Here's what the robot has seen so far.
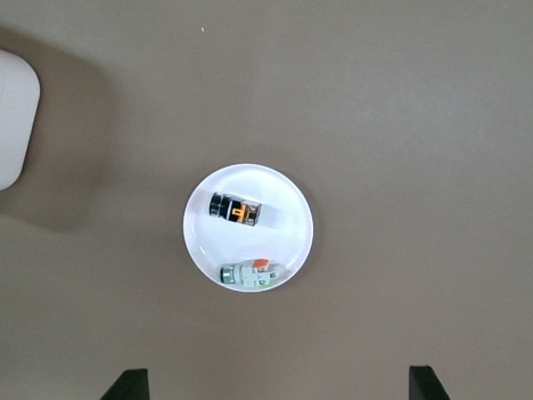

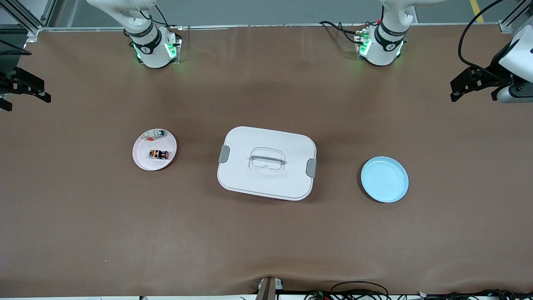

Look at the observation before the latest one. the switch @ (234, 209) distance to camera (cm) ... 61
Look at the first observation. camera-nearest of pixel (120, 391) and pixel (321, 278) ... pixel (120, 391)
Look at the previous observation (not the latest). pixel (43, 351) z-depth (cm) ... 72
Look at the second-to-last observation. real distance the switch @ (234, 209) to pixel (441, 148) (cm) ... 30
